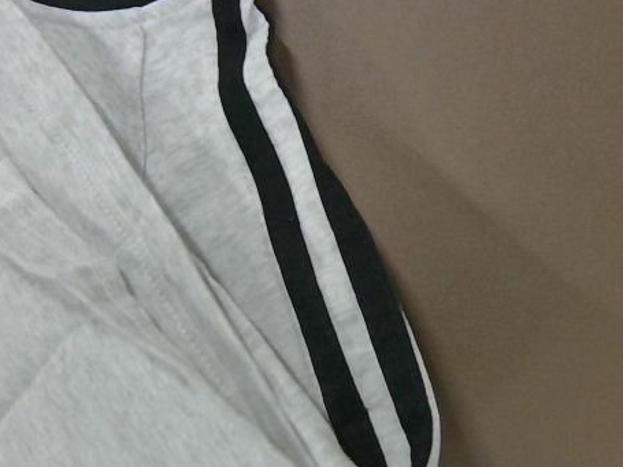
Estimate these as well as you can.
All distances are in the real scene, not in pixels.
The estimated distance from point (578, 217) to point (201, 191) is 13.2 centimetres.
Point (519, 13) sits 21.2 centimetres from the camera.
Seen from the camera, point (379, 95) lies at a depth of 22.2 centimetres.
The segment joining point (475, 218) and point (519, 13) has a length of 7.2 centimetres.
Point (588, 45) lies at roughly 20.6 centimetres from the camera.
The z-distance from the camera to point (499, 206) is 21.0 centimetres.
